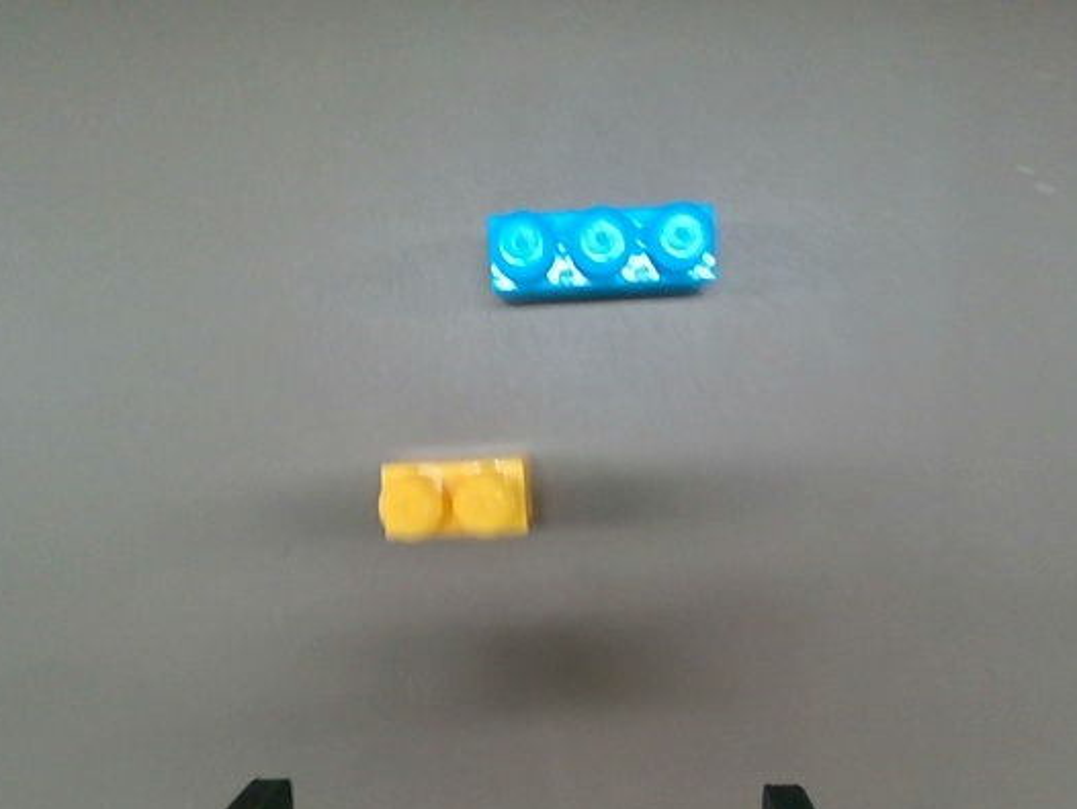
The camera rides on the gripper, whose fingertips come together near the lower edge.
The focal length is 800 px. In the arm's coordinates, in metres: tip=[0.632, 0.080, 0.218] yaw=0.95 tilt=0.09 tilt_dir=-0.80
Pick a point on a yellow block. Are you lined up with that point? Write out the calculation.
Yellow block: pixel (433, 500)
Going straight down, the gripper lands at: (567, 547)
Offset right in the picture ≈ -0.054 m
Offset up in the picture ≈ 0.033 m
Picture right, in the arm's axes = (cos(yaw), sin(yaw)) = (cos(0.95), sin(0.95)) = (0.582, 0.813)
Picture up, in the arm's axes = (-sin(yaw), cos(yaw)) = (-0.813, 0.582)
Move = offset right · picture right + offset up · picture up = -0.054 · (0.582, 0.813) + 0.033 · (-0.813, 0.582) = (-0.058, -0.025) m
New position = tip + move = (0.632, 0.080) + (-0.058, -0.025) = (0.574, 0.055) m
Distance to move = √((-0.058)² + (-0.025)²) = 0.063 m
Lined up (within 0.02 m)? 0.063 ≥ 0.02, so no
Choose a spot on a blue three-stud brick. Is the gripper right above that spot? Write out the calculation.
Blue three-stud brick: pixel (600, 250)
Going straight down, the gripper lands at: (567, 547)
Offset right in the picture ≈ 0.018 m
Offset up in the picture ≈ 0.133 m
Picture right, in the arm's axes = (cos(yaw), sin(yaw)) = (cos(0.95), sin(0.95)) = (0.582, 0.813)
Picture up, in the arm's axes = (-sin(yaw), cos(yaw)) = (-0.813, 0.582)
Move = offset right · picture right + offset up · picture up = 0.018 · (0.582, 0.813) + 0.133 · (-0.813, 0.582) = (-0.098, 0.092) m
New position = tip + move = (0.632, 0.080) + (-0.098, 0.092) = (0.534, 0.172) m
Distance to move = √((-0.098)² + 0.092²) = 0.134 m
Lined up (within 0.02 m)? 0.134 ≥ 0.02, so no
